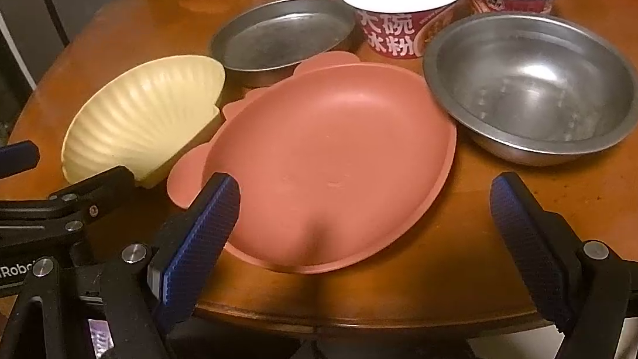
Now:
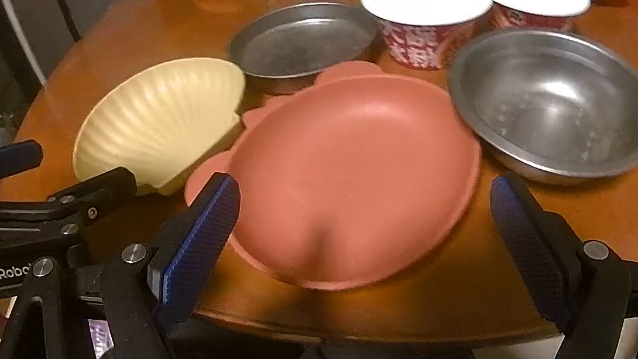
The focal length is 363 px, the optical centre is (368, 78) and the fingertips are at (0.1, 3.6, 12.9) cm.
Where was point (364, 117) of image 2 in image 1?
[342, 105]
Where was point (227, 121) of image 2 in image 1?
[208, 115]
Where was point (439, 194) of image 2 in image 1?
[419, 177]
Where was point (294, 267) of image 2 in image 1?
[280, 255]
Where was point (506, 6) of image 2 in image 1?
out of view
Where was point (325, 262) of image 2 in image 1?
[311, 249]
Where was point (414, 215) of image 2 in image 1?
[396, 199]
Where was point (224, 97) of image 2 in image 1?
[207, 92]
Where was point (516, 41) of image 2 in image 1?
[494, 26]
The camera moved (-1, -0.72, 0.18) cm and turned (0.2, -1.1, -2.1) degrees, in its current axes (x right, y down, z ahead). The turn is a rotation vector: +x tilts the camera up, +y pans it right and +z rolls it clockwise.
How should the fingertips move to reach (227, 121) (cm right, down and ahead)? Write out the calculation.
In image 1: (208, 115)
Lens distortion: too large to triangulate
Depth ≈ 24.2 cm
Right of the camera ≈ -10.0 cm
Down from the camera ≈ 3.0 cm
Offset = (right, down, depth) - fingertips = (-10.0, 3.0, 24.2) - (0.1, 3.6, 12.9) = (-10.1, -0.6, 11.3) cm
Between the fingers? no
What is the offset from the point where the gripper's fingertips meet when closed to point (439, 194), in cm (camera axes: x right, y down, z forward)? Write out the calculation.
In image 1: (419, 177)
Lens distortion: too large to triangulate
Depth ≈ 18.4 cm
Right of the camera ≈ 3.8 cm
Down from the camera ≈ 6.2 cm
Offset = (right, down, depth) - fingertips = (3.8, 6.2, 18.4) - (0.1, 3.6, 12.9) = (3.7, 2.6, 5.5) cm
Between the fingers? no
